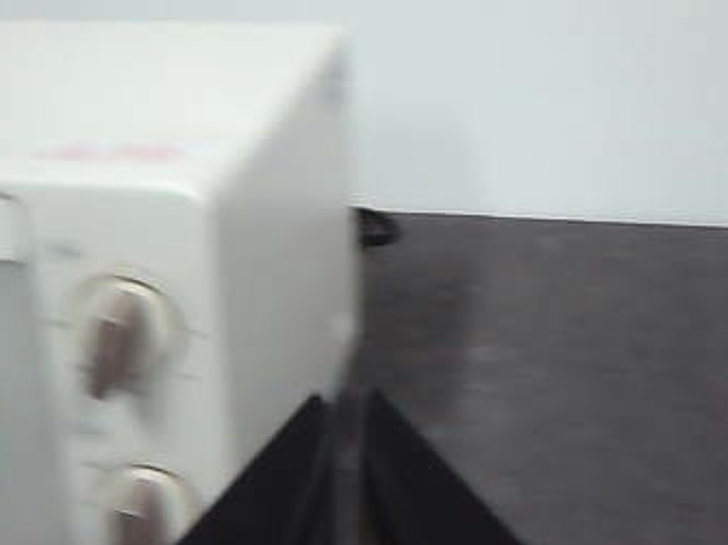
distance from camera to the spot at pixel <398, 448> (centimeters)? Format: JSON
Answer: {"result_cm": 10.6}
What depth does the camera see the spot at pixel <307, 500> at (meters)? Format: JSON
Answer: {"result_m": 0.095}
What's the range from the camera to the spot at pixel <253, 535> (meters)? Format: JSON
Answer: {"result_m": 0.088}
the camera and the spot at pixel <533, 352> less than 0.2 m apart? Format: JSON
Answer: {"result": false}
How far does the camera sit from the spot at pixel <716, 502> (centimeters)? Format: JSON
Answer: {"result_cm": 46.9}
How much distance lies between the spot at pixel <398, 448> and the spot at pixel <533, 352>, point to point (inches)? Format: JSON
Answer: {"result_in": 19.2}
